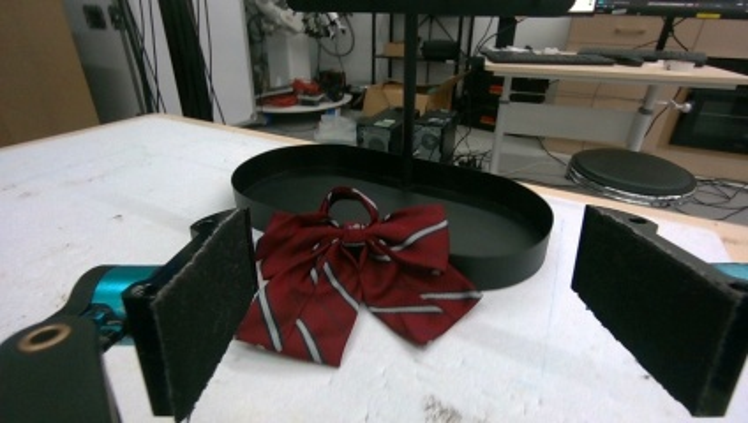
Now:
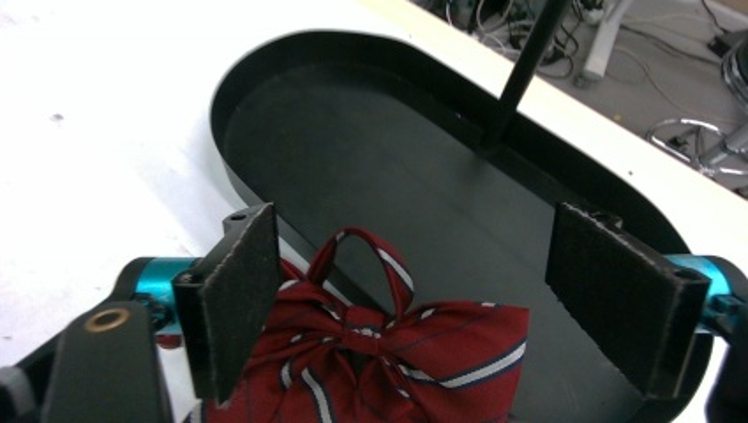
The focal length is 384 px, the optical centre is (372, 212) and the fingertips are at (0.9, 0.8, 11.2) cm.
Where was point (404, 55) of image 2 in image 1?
[342, 152]
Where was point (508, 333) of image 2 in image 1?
[436, 216]
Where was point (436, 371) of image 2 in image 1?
[401, 236]
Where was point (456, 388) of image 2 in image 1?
[414, 242]
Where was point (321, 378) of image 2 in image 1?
[336, 268]
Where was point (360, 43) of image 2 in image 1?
[313, 152]
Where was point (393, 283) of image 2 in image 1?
[368, 207]
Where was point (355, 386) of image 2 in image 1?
[357, 268]
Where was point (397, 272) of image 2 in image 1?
[366, 199]
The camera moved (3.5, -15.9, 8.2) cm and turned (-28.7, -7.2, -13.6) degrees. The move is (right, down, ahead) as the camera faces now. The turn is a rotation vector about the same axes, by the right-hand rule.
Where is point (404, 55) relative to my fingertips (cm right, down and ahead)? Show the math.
In image 1: (342, 152)
Lens distortion: small
Corrected for the turn = (342, 152) rotated by (28.7, 7.2, 13.6) degrees = (435, -83)
Disparity in y = -83 − 55 = -138 px
Pixels from centre = -83 − 212 = -295 px
Depth = (focal length × move down − pixels from centre × move ahead) ÷ disparity = (384 × (-15.9) − (-295) × 8.2) ÷ (-138) = (-6105.6 − (-2419)) ÷ (-138) = -3686.6 ÷ (-138) = 26.7 cm
Right of the camera = (x − centre x) × depth ÷ focal length = (404 − 372) × 26.7 ÷ 384 = 2.2 cm
Down from the camera = (y − centre y) × depth ÷ focal length = (55 − 212) × 26.7 ÷ 384 = -10.9 cm
From the fingertips = (right, down, depth) − fingertips = (2.2, -10.9, 26.7) − (0.9, 0.8, 11.2) = (1.3, -11.7, 15.5) cm
Would the fingertips close on that exact spot? no
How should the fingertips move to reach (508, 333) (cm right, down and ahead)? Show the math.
In image 1: (436, 216)
Lens distortion: small
Corrected for the turn = (436, 216) rotated by (28.7, 7.2, 13.6) degrees = (521, 31)
Disparity in y = 31 − 333 = -302 px
Pixels from centre = 31 − 212 = -181 px
Depth = (focal length × move down − pixels from centre × move ahead) ÷ disparity = (384 × (-15.9) − (-181) × 8.2) ÷ (-302) = (-6105.6 − (-1484.2)) ÷ (-302) = -4621.4 ÷ (-302) = 15.3 cm
Right of the camera = (x − centre x) × depth ÷ focal length = (508 − 372) × 15.3 ÷ 384 = 5.4 cm
Down from the camera = (y − centre y) × depth ÷ focal length = (333 − 212) × 15.3 ÷ 384 = 4.8 cm
From the fingertips = (right, down, depth) − fingertips = (5.4, 4.8, 15.3) − (0.9, 0.8, 11.2) = (4.5, 4.0, 4.1) cm
Would the fingertips close on that exact spot? no
